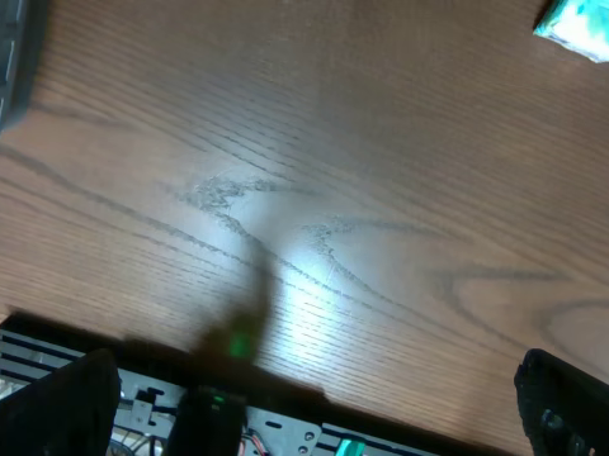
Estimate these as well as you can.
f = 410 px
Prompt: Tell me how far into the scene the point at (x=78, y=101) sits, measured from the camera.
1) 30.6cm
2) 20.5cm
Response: 1

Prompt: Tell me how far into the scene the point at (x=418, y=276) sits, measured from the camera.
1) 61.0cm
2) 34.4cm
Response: 2

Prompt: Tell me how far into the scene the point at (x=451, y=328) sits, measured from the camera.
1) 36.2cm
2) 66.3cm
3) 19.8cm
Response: 1

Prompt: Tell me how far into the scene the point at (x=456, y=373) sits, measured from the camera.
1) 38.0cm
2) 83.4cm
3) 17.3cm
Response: 1

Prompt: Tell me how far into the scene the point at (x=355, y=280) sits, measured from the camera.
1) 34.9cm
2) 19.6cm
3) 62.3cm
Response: 1

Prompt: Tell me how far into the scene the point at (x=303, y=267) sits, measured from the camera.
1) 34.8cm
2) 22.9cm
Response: 1

